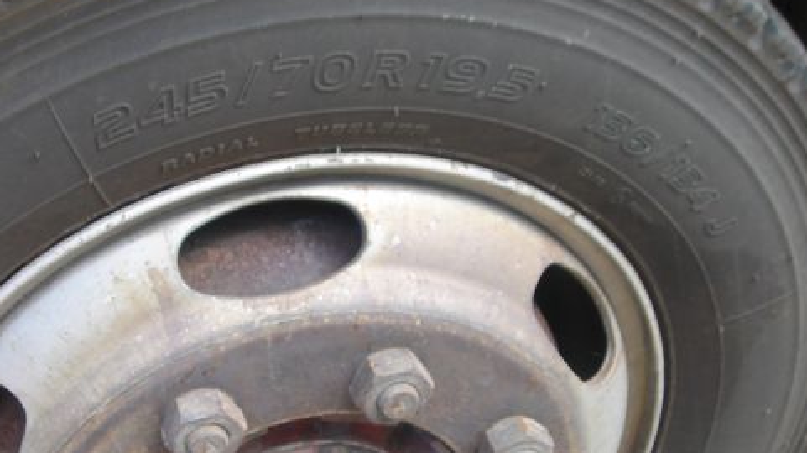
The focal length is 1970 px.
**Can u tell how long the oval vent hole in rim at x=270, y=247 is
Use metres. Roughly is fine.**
0.12 metres

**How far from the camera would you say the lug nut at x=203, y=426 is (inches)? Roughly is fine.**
47 inches

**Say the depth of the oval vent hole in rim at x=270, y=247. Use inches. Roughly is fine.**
48 inches

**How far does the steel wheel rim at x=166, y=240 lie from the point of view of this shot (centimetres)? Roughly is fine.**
119 centimetres

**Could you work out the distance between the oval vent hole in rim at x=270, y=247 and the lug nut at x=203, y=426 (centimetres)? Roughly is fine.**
12 centimetres

